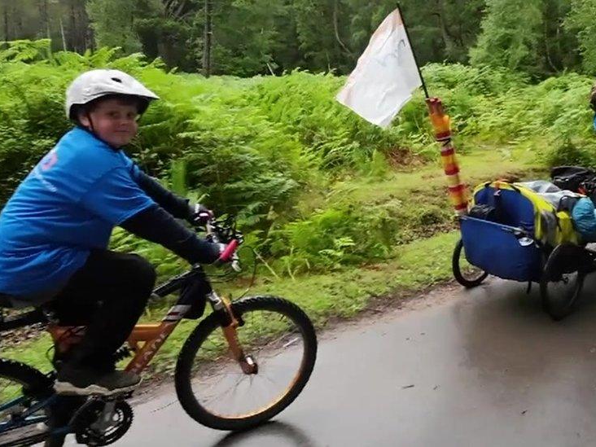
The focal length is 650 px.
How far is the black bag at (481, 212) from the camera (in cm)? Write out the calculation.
Opposite edges: (469, 210), (495, 215)
Physical span ~ 23.2 cm
Apparent span = sqrt((495 - 469)**2 + (215 - 210)**2) = 26 px
Distance from the camera = focal length * physical span / apparent span = 650 * 23.2 / 26 = 580.0 cm
